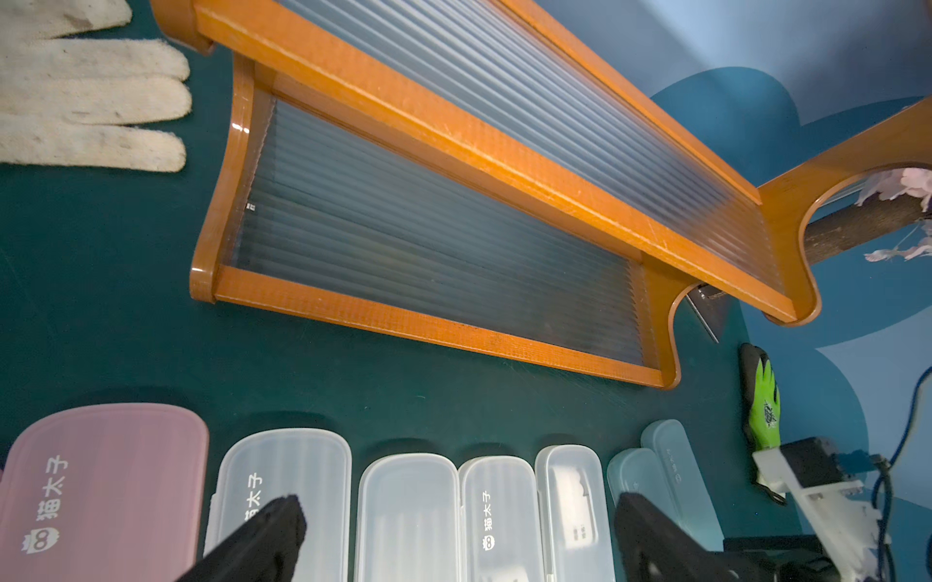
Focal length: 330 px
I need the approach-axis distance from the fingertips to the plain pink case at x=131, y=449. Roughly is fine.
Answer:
6 cm more.
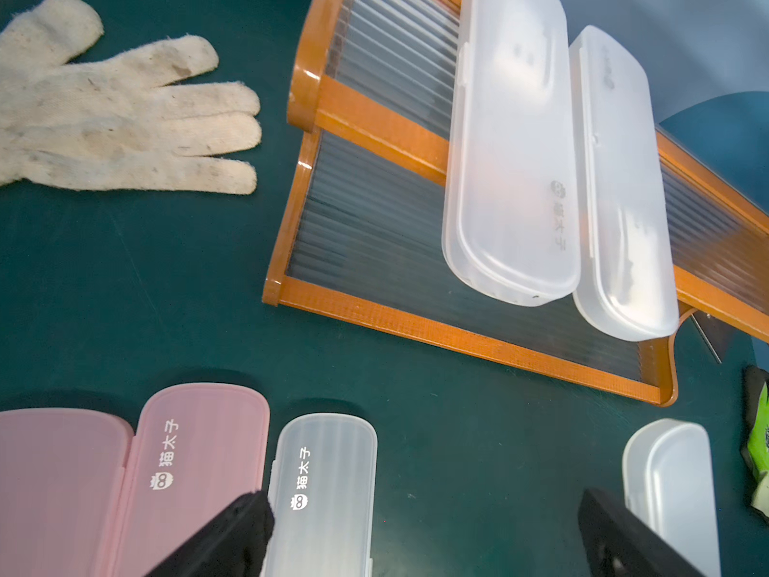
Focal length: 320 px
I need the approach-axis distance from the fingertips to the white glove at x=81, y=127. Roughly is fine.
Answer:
19 cm more.
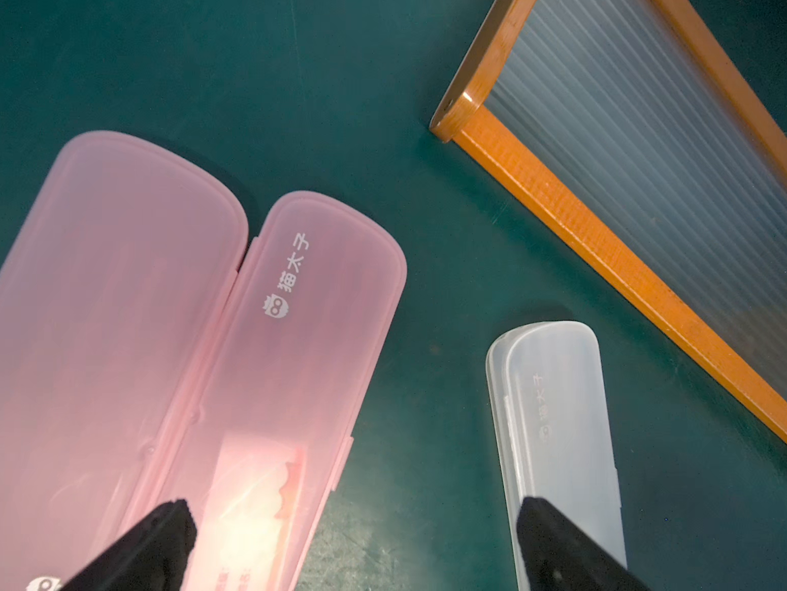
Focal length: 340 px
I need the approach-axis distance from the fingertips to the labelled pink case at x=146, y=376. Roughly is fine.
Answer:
6 cm more.
